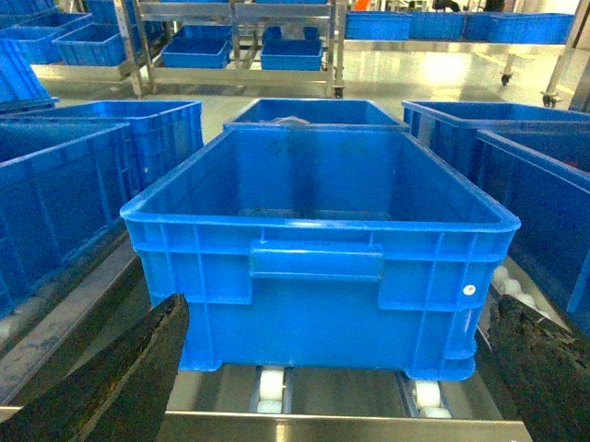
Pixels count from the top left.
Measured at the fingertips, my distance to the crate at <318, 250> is 17.7 cm.
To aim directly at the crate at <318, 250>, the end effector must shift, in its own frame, down.
